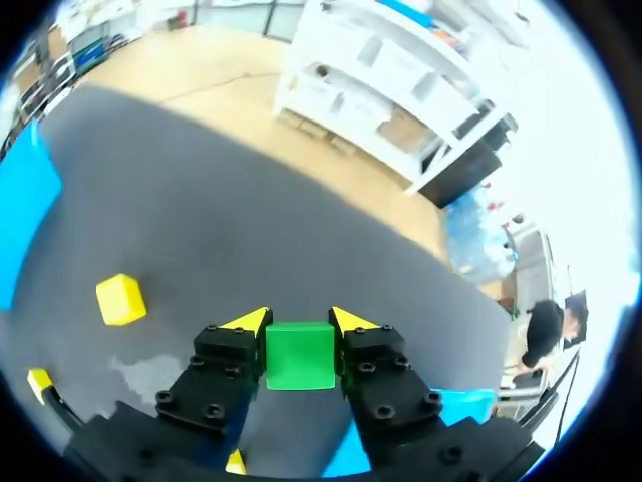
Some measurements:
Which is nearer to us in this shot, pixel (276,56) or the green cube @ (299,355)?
It's the green cube @ (299,355).

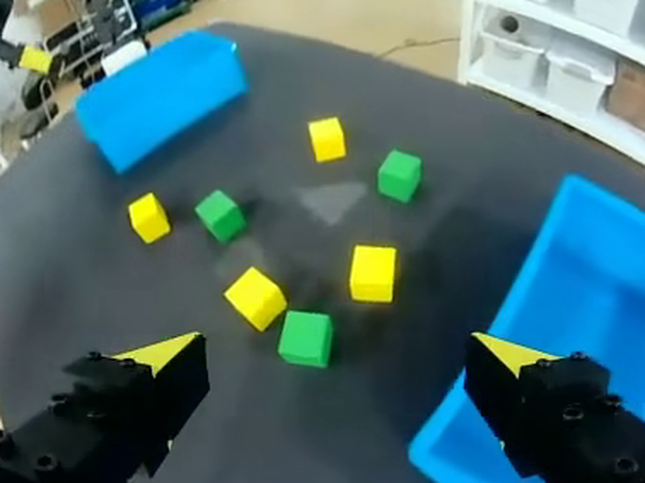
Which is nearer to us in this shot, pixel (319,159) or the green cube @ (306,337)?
It's the green cube @ (306,337).

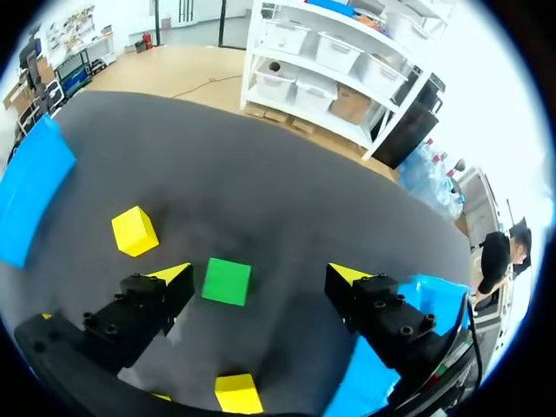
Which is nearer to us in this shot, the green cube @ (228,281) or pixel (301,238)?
It's the green cube @ (228,281).

